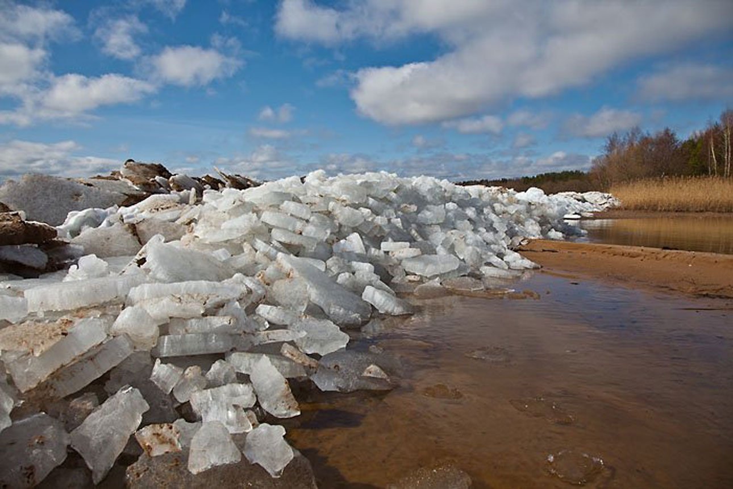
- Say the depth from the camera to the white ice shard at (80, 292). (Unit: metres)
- 3.28 m
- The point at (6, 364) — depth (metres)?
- 2.61 m
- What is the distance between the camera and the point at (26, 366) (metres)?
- 2.57 m
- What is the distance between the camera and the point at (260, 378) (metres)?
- 3.00 m
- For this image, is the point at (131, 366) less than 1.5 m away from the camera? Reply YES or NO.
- NO
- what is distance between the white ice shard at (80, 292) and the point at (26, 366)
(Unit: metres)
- 0.77 m
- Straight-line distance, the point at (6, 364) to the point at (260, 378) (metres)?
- 1.20 m
